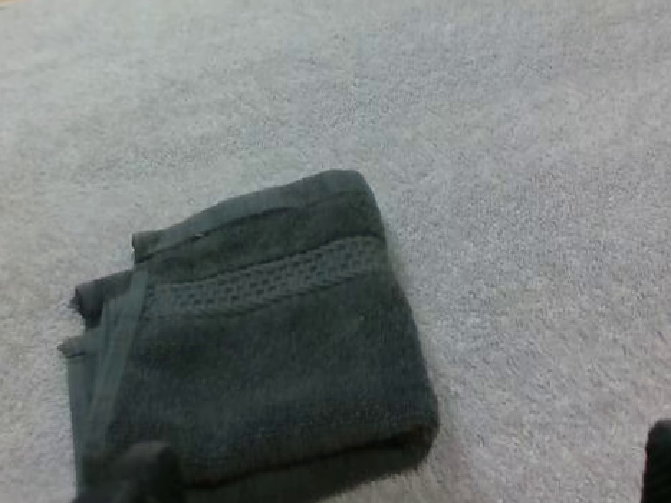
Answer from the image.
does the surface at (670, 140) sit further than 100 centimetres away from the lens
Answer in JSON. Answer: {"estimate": false}
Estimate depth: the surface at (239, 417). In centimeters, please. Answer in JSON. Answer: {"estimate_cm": 34.8}
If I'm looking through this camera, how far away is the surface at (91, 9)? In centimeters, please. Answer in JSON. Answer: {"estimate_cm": 62.5}
